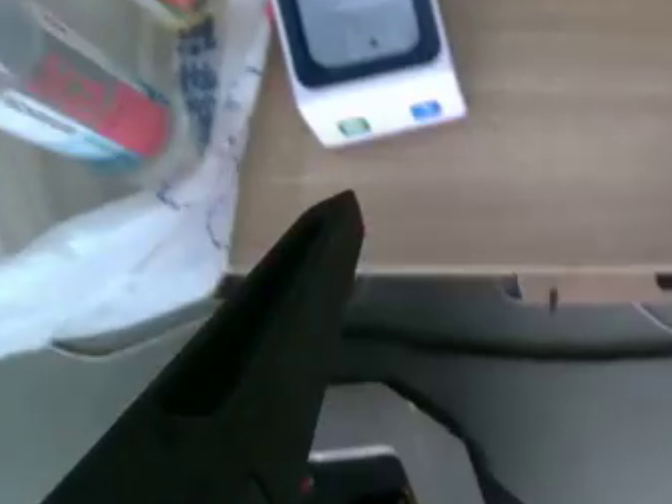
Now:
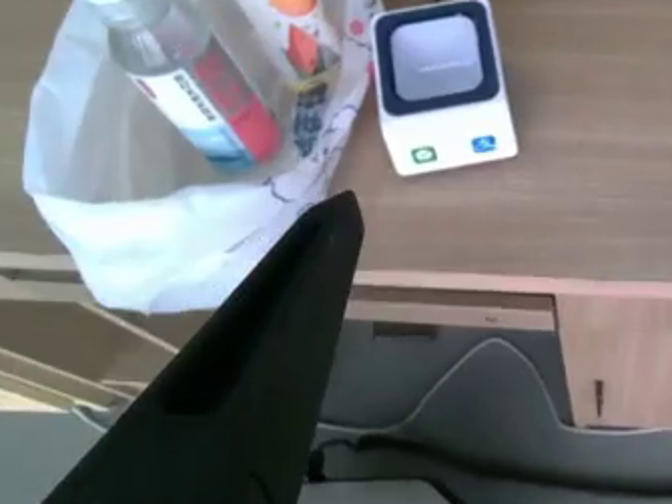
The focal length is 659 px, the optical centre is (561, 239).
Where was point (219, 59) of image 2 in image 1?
[62, 55]
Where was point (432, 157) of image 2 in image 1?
[364, 128]
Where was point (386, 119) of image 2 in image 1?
[301, 94]
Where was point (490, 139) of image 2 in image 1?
[433, 104]
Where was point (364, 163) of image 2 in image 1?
[280, 132]
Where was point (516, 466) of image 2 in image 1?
[468, 343]
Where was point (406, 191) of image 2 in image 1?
[336, 165]
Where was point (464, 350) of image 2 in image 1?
hidden
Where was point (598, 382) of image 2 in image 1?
[553, 291]
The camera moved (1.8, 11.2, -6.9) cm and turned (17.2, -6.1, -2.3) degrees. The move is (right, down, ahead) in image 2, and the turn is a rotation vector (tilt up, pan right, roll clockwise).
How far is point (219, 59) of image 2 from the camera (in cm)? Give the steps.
In image 1: (62, 55)
Lens distortion: small
Without the rotation = (62, 55) rotated by (-17.2, 6.1, 2.3) degrees = (184, 247)
Parallax in y = 247 - 59 = 188 px
Pixels from centre = 247 - 239 = 8 px
Depth = (focal length × move down - pixels from centre × move ahead) / parallax = (659 × 11.2 - 8 × (-6.9)) / 188 = (7380.8 - (-55.2)) / 188 = 7436 / 188 = 39.6 cm
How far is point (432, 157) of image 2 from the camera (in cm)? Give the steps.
In image 1: (364, 128)
Lens distortion: small
Without the rotation = (364, 128) rotated by (-17.2, 6.1, 2.3) degrees = (440, 322)
Parallax in y = 322 - 157 = 165 px
Pixels from centre = 322 - 239 = 83 px
Depth = (focal length × move down - pixels from centre × move ahead) / parallax = (659 × 11.2 - 83 × (-6.9)) / 165 = (7380.8 - (-572.7)) / 165 = 7953.5 / 165 = 48.2 cm
